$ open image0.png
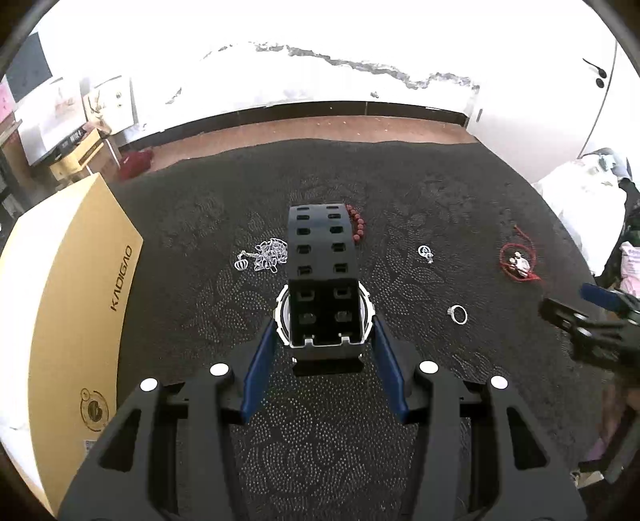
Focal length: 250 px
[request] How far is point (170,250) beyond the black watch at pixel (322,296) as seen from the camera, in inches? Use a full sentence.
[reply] The distance from the camera to point (170,250) exceeds that to the black watch at pixel (322,296) by 5 inches.
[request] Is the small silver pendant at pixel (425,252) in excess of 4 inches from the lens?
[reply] Yep
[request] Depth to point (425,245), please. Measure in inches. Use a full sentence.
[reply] The distance between the camera and point (425,245) comes out to 10 inches.
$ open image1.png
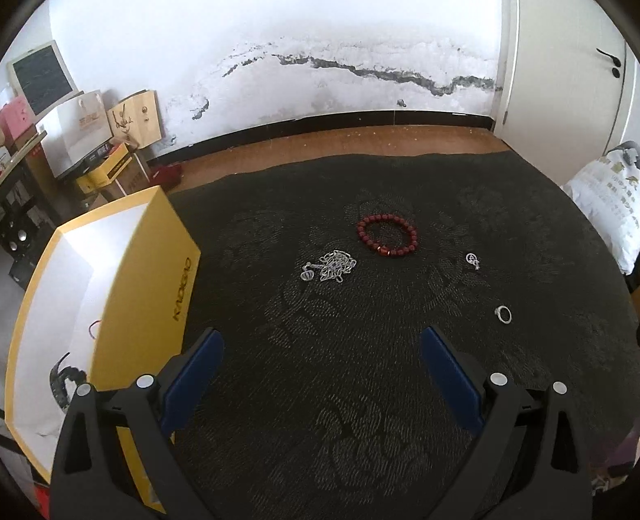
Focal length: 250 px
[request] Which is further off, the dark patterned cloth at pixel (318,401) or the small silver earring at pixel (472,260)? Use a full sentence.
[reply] Of the dark patterned cloth at pixel (318,401) and the small silver earring at pixel (472,260), the one with the larger depth is the small silver earring.
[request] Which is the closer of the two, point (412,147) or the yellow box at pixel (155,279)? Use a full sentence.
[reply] In this photo, of point (412,147) and the yellow box at pixel (155,279), the one closer to the camera is the yellow box at pixel (155,279).
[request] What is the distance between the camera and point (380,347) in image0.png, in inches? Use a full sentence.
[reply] The range from the camera to point (380,347) in image0.png is 4 inches.
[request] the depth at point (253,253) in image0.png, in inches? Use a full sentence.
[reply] In camera coordinates, point (253,253) in image0.png has a depth of 9 inches.
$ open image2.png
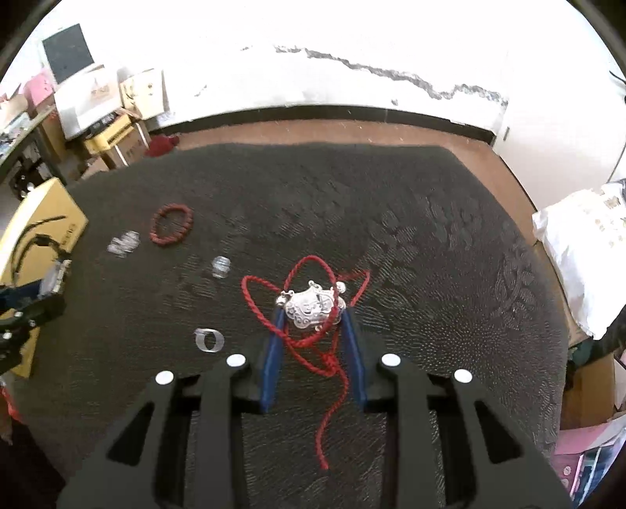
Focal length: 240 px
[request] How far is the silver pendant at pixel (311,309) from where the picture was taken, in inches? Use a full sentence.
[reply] Looking through the camera, the silver pendant at pixel (311,309) is about 5 inches away.
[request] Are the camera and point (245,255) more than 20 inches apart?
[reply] Nope
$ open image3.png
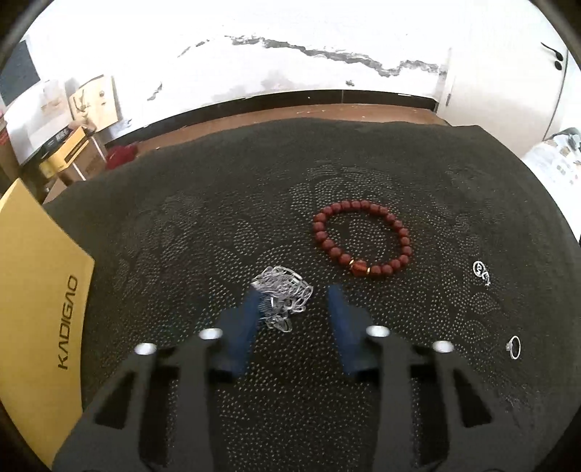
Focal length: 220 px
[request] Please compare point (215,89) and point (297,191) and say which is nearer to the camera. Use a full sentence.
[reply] Comparing how far point (215,89) and point (297,191) are from the camera, the nearer is point (297,191).
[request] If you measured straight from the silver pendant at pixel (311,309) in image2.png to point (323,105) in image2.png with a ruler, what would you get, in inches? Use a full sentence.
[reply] Measured point to point, the silver pendant at pixel (311,309) in image2.png and point (323,105) in image2.png are 58 inches apart.
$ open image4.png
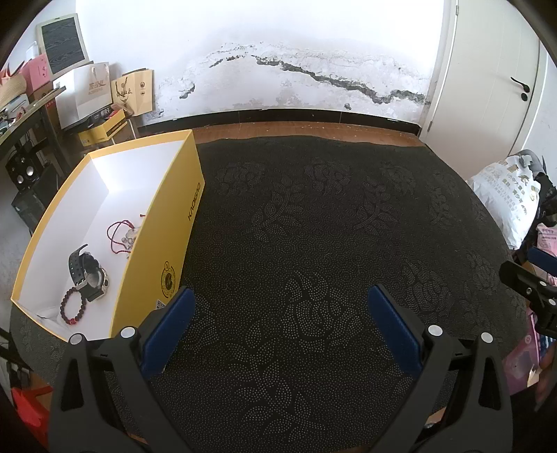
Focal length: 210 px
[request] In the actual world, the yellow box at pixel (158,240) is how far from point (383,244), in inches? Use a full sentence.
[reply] The segment joining the yellow box at pixel (158,240) and point (383,244) has a length of 12 inches.
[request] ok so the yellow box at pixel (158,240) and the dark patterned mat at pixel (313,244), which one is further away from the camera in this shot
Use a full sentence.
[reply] Comparing the yellow box at pixel (158,240) with the dark patterned mat at pixel (313,244), the object at greater depth is the dark patterned mat.
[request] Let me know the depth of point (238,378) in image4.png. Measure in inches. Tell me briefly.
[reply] The depth at point (238,378) in image4.png is 7 inches.
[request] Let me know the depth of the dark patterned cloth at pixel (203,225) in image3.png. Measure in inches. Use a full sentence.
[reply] Measured from the camera, the dark patterned cloth at pixel (203,225) in image3.png is 6 inches away.
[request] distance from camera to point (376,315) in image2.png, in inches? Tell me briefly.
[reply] Point (376,315) in image2.png is at a depth of 7 inches.
